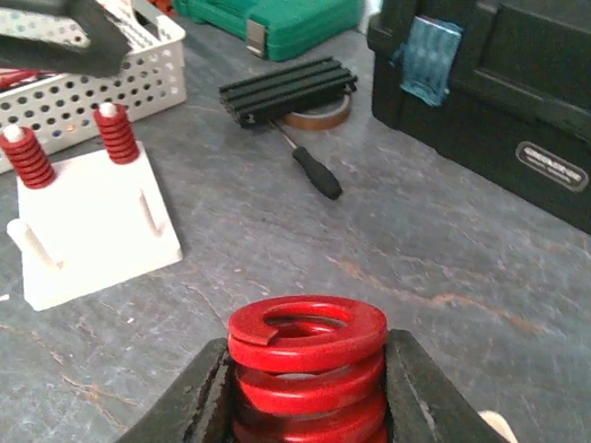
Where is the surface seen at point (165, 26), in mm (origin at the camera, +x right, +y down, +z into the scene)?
(-143, -215, 474)

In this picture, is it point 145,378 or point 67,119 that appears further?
point 67,119

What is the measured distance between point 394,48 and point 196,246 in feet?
0.844

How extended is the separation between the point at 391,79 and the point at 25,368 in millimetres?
401

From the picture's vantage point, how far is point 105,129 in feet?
1.299

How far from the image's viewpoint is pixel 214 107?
511 mm

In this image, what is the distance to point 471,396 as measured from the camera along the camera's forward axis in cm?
30.0

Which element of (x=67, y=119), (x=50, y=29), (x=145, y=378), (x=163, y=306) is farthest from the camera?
(x=50, y=29)

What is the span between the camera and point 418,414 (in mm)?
62

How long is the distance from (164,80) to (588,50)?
395 millimetres

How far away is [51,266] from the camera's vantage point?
0.335 meters

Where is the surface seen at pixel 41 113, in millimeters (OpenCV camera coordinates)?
(-248, -105, 420)

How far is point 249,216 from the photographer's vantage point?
1.323 feet

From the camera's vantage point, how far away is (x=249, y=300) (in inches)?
13.65

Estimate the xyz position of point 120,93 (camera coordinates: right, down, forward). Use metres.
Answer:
(-0.185, -0.135, 0.456)

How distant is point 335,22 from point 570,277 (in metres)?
0.442

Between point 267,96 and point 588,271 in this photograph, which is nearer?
point 588,271

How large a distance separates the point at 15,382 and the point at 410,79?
0.403 m

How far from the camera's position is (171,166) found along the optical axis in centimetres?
44.5

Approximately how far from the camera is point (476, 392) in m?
0.302

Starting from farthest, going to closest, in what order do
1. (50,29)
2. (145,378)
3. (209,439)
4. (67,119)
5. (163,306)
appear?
(50,29) > (67,119) > (163,306) > (145,378) > (209,439)

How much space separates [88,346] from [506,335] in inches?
12.15

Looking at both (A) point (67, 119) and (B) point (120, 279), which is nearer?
(B) point (120, 279)
